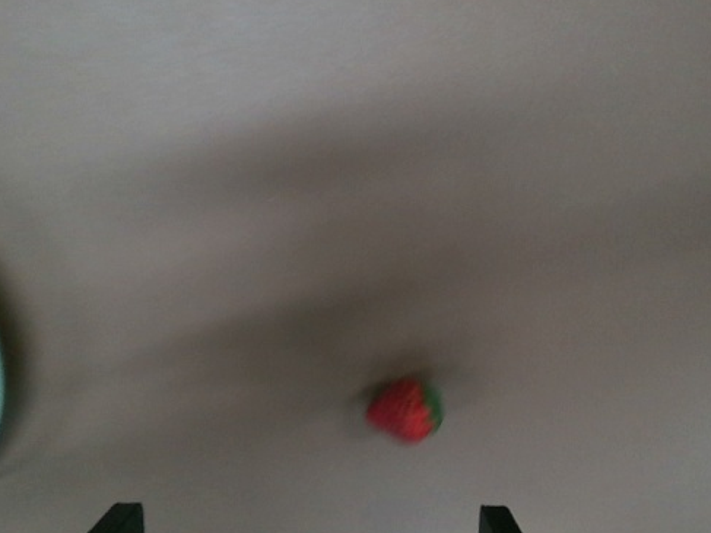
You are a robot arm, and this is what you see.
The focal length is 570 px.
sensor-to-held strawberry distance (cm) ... Not in view.
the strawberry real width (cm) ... 3.9
